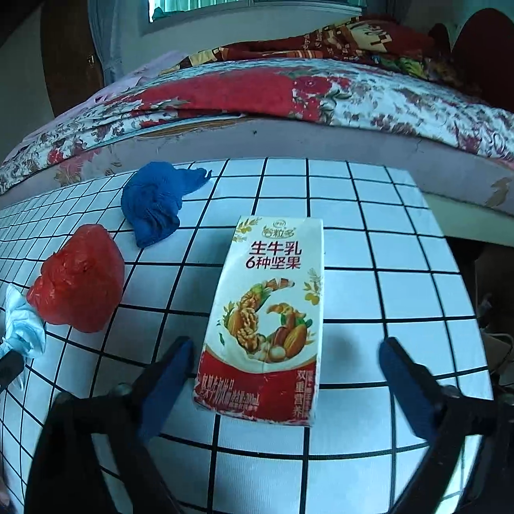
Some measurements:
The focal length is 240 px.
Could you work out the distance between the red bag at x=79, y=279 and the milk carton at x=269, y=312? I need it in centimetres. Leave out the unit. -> 12.1
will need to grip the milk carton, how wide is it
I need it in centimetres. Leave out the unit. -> 4.7
